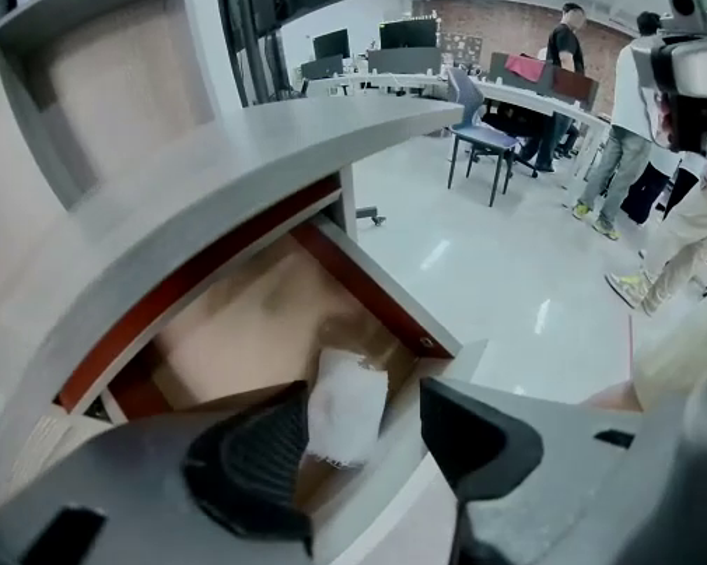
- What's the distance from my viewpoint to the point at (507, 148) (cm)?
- roughly 94.5 centimeters
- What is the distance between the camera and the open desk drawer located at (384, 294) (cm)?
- roughly 15.1 centimeters
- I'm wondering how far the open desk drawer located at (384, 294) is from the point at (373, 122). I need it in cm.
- roughly 10.9 centimeters
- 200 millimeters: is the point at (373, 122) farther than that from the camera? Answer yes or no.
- no
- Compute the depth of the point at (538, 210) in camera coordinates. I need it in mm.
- roughly 1245 millimeters
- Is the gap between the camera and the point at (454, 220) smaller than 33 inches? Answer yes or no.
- no
